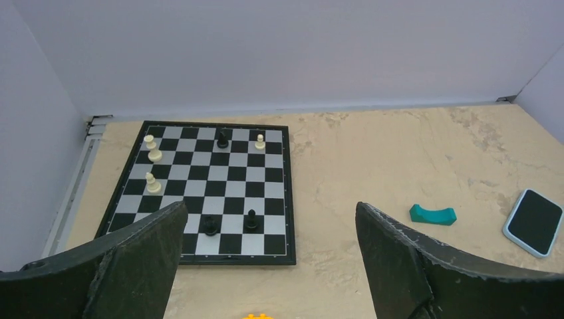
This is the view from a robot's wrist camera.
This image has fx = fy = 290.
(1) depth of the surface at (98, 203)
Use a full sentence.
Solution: The camera is separated from the surface at (98, 203) by 19.7 inches.
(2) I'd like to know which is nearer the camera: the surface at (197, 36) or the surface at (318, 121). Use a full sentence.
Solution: Checking the surface at (197, 36) against the surface at (318, 121), the one with less depth is the surface at (197, 36).
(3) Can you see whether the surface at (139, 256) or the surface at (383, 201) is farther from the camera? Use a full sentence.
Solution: Depth comparison of the surface at (139, 256) and the surface at (383, 201): the farther is the surface at (383, 201).
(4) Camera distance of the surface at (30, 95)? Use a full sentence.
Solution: As far as I can tell, the surface at (30, 95) is 19.2 inches from the camera.
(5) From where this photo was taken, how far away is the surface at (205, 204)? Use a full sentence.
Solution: The surface at (205, 204) has a depth from the camera of 19.6 inches.
